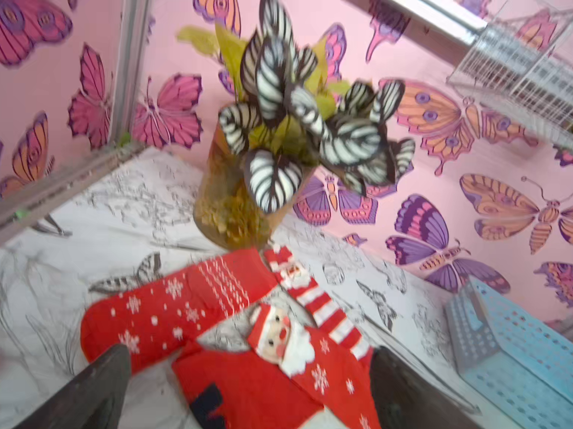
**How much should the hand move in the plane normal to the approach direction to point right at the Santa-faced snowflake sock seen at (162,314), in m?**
left: 0.095m / down: 0.121m

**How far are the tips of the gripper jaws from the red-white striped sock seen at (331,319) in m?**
0.297m

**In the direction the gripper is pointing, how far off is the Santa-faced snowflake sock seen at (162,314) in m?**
0.135m

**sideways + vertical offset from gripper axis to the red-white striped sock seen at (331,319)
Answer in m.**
right: 0.114m / down: 0.193m

